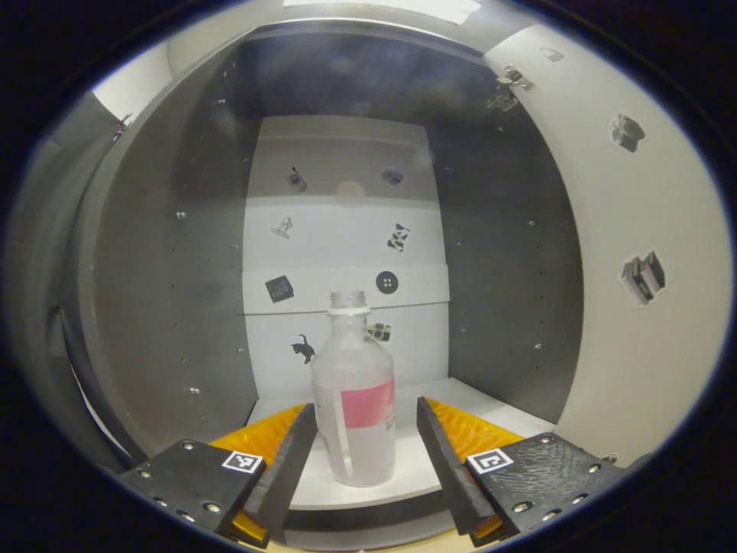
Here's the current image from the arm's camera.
Which is closer to where the photo was taken from, the white shelf floor near (x=482, y=410) or the bottle near (x=354, y=400)?
Options: the bottle | the white shelf floor
the bottle
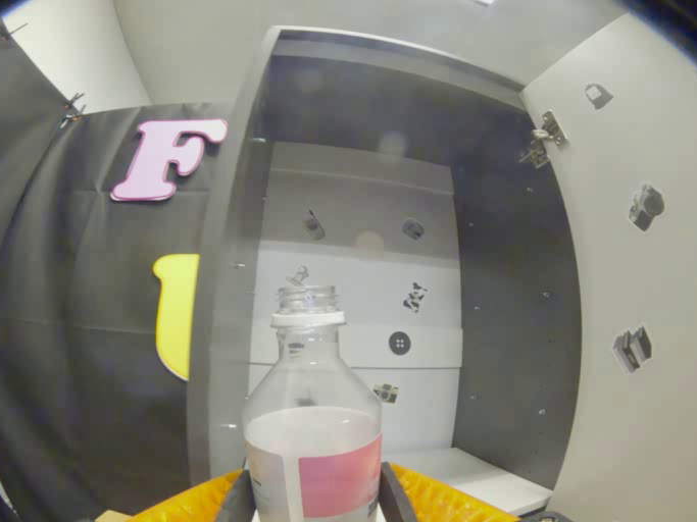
Which is closer to where the photo was taken from, the cabinet near (x=513, y=343) or the bottle near (x=310, y=464)?
Options: the bottle | the cabinet
the bottle
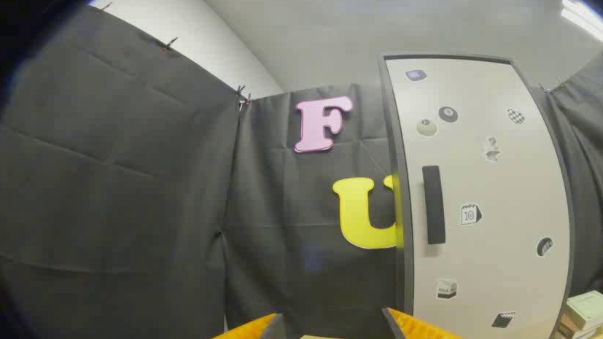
Which is closer to where the photo was taken from, the point at (x=497, y=118) or the point at (x=208, y=111)?
Options: the point at (x=208, y=111) | the point at (x=497, y=118)
the point at (x=497, y=118)
